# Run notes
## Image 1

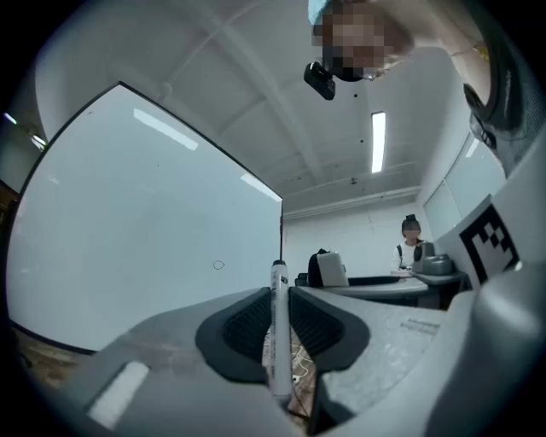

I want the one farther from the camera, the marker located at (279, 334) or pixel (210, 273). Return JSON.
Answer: {"estimate": "pixel (210, 273)"}
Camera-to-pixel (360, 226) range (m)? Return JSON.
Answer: {"estimate_m": 2.95}
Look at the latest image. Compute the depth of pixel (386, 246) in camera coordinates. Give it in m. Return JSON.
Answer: {"estimate_m": 2.51}
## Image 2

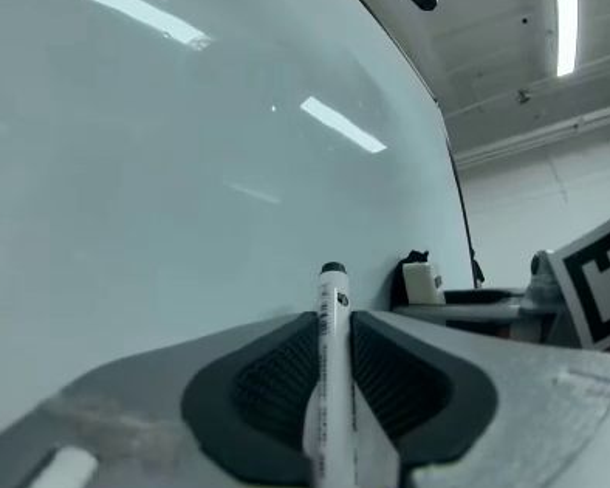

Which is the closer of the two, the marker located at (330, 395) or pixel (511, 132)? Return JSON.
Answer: {"estimate": "marker located at (330, 395)"}
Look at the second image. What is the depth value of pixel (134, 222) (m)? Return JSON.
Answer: {"estimate_m": 0.09}
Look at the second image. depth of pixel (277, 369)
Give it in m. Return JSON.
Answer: {"estimate_m": 0.08}
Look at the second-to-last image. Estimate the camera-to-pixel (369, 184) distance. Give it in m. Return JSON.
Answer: {"estimate_m": 2.92}
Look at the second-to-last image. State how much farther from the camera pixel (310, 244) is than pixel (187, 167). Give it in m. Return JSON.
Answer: {"estimate_m": 2.83}
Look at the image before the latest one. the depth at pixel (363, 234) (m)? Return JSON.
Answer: {"estimate_m": 2.86}
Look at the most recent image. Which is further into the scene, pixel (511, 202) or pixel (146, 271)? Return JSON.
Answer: {"estimate": "pixel (511, 202)"}
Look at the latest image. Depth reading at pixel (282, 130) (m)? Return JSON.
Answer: {"estimate_m": 0.15}
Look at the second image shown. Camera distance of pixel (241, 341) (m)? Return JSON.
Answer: {"estimate_m": 0.08}
